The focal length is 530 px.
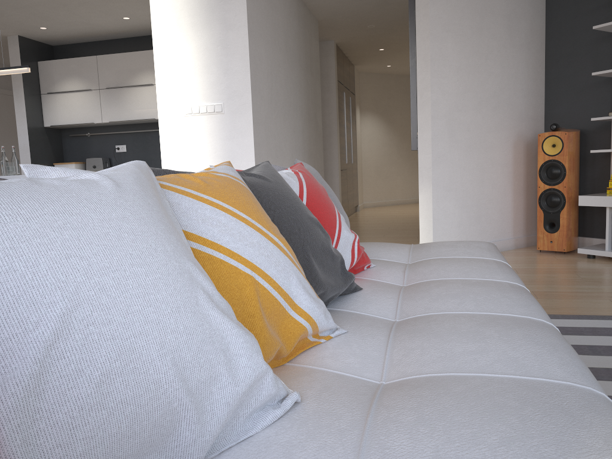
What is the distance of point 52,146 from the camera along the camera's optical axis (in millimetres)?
6778

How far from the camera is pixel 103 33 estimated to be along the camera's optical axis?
20.7ft

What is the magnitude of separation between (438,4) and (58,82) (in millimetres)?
4726

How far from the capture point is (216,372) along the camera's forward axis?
700 millimetres

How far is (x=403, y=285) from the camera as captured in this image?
1807 mm

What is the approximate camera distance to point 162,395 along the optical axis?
24.7 inches

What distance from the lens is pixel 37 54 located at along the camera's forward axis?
6545 millimetres

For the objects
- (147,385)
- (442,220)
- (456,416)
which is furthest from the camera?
(442,220)

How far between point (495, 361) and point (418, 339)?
184 mm

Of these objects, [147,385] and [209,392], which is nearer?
[147,385]

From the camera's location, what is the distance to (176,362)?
647mm

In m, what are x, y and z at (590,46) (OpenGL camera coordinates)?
(2.39, 1.54, -4.45)

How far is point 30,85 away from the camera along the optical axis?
6.41 metres

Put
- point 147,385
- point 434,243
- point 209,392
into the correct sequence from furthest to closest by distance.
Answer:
point 434,243
point 209,392
point 147,385

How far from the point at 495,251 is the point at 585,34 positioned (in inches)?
126

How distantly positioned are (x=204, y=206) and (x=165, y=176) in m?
0.15

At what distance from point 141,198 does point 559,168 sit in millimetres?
4301

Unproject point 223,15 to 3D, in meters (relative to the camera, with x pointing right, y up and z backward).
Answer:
(-0.59, 1.53, -3.80)

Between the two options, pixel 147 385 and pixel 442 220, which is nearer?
pixel 147 385

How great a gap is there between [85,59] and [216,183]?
20.2 ft

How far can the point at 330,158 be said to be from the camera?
24.2 feet

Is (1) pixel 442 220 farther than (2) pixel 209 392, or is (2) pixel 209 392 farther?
(1) pixel 442 220

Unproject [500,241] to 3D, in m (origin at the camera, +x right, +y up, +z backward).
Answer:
(1.71, -0.11, -4.67)
